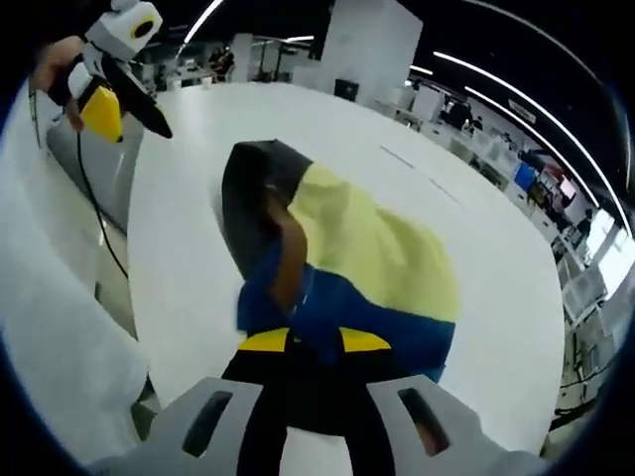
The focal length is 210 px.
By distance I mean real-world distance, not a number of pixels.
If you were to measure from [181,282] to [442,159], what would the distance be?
848mm

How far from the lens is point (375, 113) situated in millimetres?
1042

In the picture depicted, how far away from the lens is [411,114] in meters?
1.993

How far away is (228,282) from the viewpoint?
0.547 ft

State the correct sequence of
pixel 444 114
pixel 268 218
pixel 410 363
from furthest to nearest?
pixel 444 114, pixel 268 218, pixel 410 363

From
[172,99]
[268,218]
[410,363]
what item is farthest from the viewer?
[172,99]

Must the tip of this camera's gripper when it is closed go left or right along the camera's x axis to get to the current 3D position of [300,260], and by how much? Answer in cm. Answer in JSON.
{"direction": "left", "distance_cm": 2.1}

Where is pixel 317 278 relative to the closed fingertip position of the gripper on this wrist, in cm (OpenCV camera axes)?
(-0.9, -2.9, 1.2)

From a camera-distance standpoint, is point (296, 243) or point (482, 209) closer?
point (296, 243)

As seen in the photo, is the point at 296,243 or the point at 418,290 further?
the point at 296,243

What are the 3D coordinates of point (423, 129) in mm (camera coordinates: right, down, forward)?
(1232, -1233, 1919)

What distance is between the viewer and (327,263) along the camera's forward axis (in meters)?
0.147

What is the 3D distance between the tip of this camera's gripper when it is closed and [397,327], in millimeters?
46

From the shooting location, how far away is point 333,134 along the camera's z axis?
513mm

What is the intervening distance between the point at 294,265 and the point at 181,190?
8.06 inches

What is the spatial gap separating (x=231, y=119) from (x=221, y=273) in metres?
0.503

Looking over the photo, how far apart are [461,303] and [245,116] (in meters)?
0.664

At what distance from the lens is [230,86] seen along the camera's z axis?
1142 mm

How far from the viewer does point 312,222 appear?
0.638 feet

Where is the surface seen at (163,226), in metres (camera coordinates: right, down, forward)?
(-0.167, -0.013, 0.189)

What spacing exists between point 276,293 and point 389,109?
138.87 inches

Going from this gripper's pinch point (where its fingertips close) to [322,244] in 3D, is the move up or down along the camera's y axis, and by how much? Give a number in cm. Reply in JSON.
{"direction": "up", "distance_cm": 5.0}

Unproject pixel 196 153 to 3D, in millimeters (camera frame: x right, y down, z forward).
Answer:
(-213, -155, 317)

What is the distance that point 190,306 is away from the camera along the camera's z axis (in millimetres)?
141

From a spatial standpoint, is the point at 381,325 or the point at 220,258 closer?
the point at 381,325

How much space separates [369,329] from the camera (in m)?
0.128

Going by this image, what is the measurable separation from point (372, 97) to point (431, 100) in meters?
0.993
